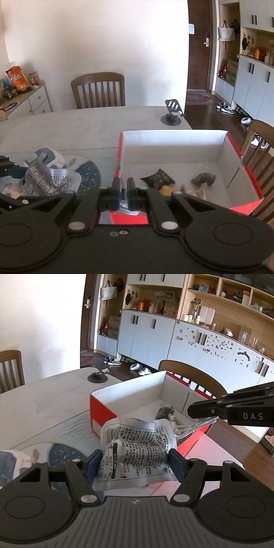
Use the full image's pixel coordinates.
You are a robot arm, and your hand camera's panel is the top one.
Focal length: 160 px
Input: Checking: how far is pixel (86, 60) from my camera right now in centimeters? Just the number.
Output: 114.8
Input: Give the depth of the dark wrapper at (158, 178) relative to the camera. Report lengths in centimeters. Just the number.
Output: 34.8
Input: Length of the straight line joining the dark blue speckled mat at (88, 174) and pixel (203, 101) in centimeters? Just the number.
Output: 265.3
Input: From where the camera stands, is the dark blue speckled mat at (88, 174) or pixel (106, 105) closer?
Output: dark blue speckled mat at (88, 174)
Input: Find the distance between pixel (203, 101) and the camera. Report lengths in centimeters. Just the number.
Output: 258.1
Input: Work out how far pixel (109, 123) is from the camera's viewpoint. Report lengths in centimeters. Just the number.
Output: 61.1
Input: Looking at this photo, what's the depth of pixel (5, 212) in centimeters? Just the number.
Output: 8.3
